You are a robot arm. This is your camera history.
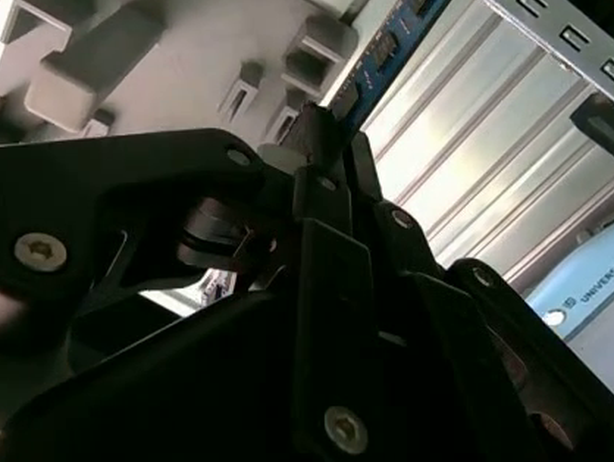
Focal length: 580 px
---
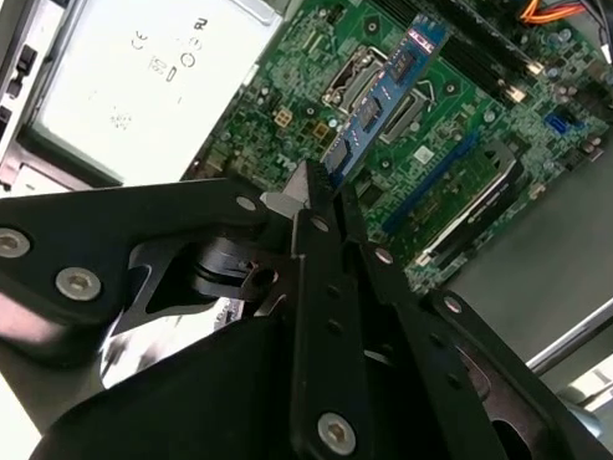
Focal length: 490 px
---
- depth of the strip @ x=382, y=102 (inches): 6
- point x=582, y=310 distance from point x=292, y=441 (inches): 12
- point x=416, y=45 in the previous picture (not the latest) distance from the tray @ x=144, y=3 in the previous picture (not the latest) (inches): 11
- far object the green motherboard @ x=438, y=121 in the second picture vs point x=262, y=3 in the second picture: green motherboard @ x=438, y=121 in the second picture
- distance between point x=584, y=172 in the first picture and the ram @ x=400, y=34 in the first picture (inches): 13
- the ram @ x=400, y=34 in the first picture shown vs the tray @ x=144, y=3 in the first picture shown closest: ram
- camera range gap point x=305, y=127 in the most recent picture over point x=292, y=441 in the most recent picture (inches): 13
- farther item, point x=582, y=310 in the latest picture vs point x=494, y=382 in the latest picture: point x=582, y=310 in the latest picture
